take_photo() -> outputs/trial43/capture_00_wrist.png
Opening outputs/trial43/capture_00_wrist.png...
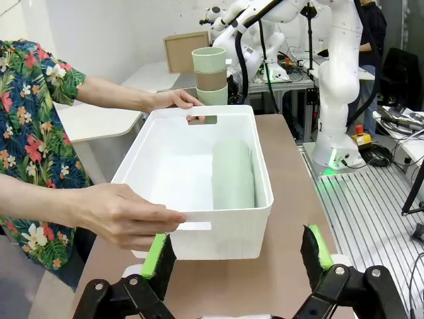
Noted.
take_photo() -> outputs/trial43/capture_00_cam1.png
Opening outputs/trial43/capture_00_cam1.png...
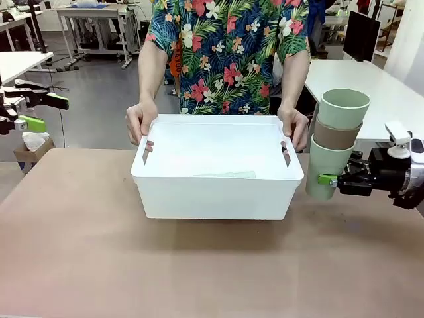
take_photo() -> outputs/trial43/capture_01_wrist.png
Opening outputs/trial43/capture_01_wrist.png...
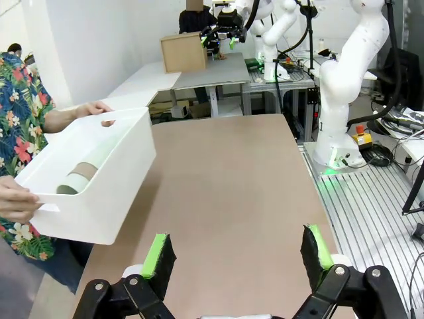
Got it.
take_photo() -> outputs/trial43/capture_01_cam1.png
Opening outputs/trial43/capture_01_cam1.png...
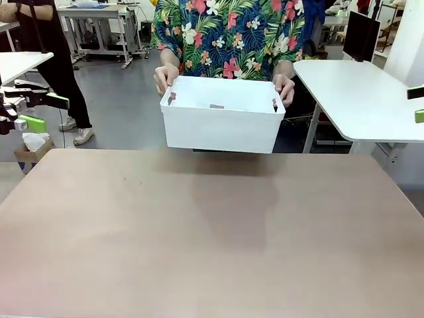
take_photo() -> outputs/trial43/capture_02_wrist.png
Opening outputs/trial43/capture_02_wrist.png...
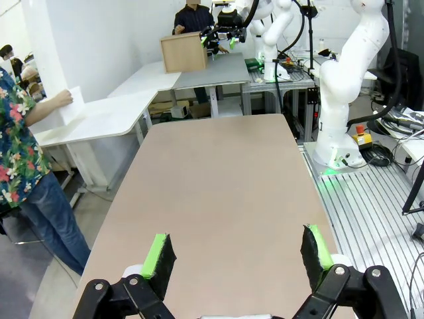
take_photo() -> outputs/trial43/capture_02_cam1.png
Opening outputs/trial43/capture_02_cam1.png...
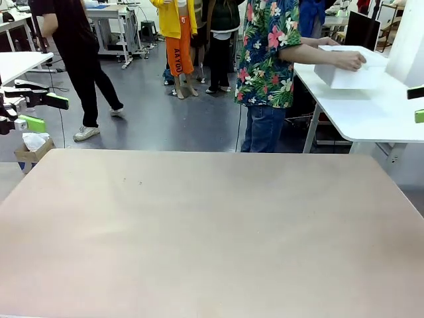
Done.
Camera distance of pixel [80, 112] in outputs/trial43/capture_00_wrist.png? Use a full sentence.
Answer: Pixel [80, 112] in outputs/trial43/capture_00_wrist.png has a depth from the camera of 1.49 meters.
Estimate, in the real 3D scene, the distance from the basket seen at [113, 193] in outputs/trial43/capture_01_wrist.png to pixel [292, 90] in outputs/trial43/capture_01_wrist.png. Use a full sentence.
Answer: The distance of the basket seen at [113, 193] in outputs/trial43/capture_01_wrist.png from pixel [292, 90] in outputs/trial43/capture_01_wrist.png is about 2.29 meters.
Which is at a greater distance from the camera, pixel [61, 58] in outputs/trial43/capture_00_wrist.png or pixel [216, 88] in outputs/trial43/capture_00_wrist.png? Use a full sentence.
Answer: Seen from the camera, of pixel [61, 58] in outputs/trial43/capture_00_wrist.png and pixel [216, 88] in outputs/trial43/capture_00_wrist.png the further one is pixel [61, 58] in outputs/trial43/capture_00_wrist.png.
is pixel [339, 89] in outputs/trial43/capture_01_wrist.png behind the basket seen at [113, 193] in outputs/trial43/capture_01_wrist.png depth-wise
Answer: Yes.
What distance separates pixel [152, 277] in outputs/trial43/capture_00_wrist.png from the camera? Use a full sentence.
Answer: Pixel [152, 277] in outputs/trial43/capture_00_wrist.png appears at a camera distance of 0.10 meters.
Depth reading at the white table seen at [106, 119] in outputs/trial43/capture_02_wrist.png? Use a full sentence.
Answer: The camera sees the white table seen at [106, 119] in outputs/trial43/capture_02_wrist.png at a depth of 1.27 meters.
